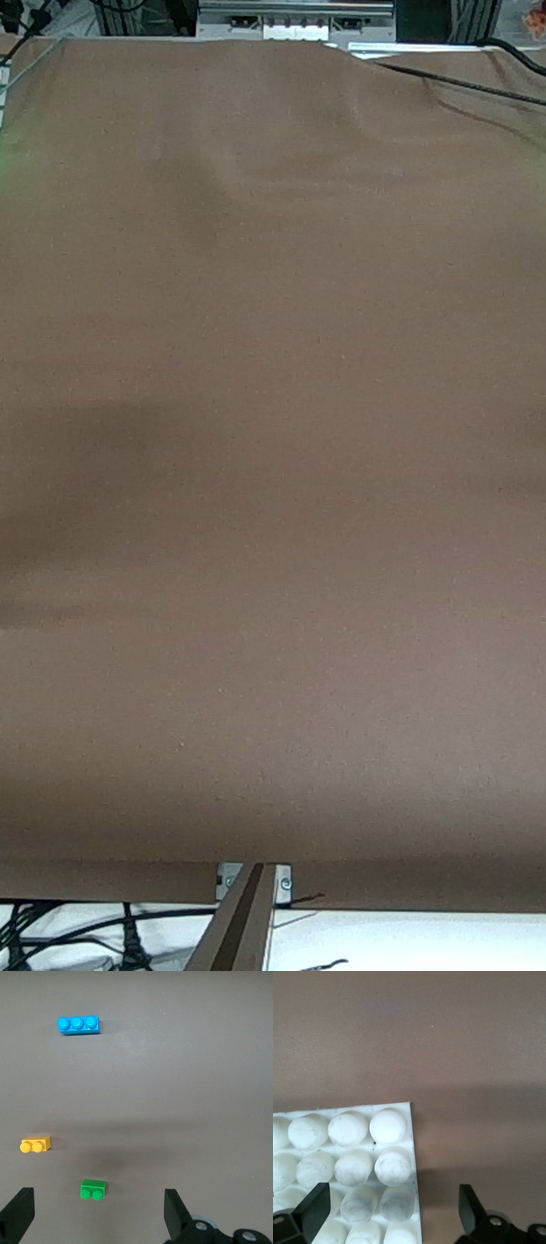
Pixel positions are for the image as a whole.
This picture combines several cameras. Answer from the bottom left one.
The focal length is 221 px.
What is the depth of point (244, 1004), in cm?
52.6
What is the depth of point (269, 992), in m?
0.520
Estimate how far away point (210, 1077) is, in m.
0.554
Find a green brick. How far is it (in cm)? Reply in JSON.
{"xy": [93, 1189], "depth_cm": 56.9}
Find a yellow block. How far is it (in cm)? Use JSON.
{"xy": [35, 1143], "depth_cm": 54.8}
